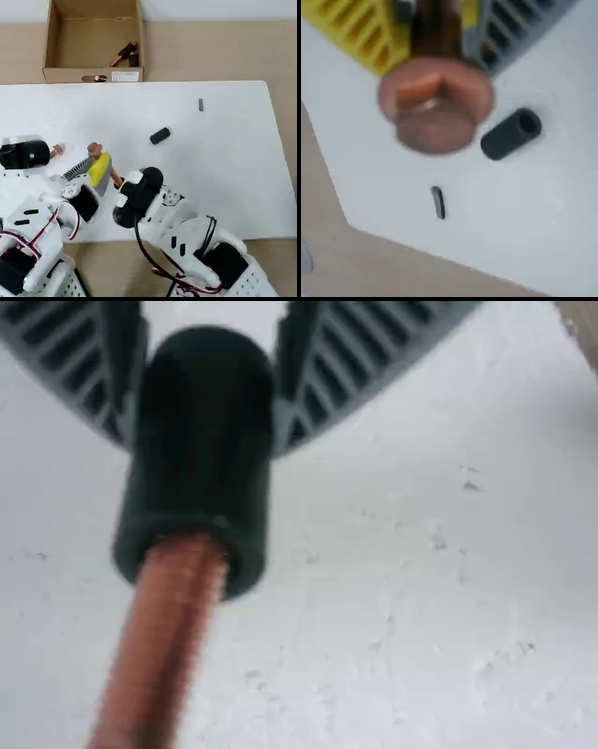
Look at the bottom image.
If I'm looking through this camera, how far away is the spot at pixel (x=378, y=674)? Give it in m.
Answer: Around 0.200 metres
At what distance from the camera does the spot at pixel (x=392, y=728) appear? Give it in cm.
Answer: Around 18.8 centimetres
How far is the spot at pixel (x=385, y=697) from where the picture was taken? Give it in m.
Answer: Around 0.194 metres
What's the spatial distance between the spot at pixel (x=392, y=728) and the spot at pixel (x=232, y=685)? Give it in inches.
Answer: Around 2.9 inches
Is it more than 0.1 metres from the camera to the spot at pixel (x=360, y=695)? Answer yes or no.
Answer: Yes
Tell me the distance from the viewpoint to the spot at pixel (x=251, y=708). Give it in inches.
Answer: Around 7.6 inches
